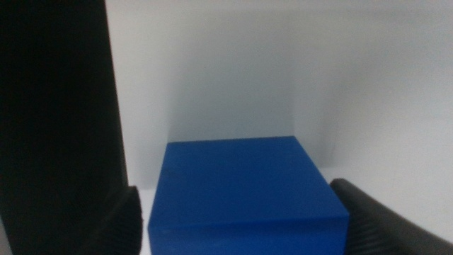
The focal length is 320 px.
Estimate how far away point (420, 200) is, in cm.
15.5
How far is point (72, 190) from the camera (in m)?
0.149
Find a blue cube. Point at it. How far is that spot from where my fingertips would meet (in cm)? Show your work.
Where the fingertips would meet: at (236, 211), depth ≈ 11.9 cm
Blue cube: at (248, 202), depth ≈ 9.7 cm
Ahead = object depth − fingertip depth = 9.7 − 11.9 = -2.2 cm
Right of the fingertips ≈ 0.3 cm
Down from the fingertips ≈ -0.9 cm
Distance = √(ahead² + right² + down²) = √((-2.2)² + 0.3² + (-0.9)²) = 2.4 cm
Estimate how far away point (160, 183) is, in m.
0.107
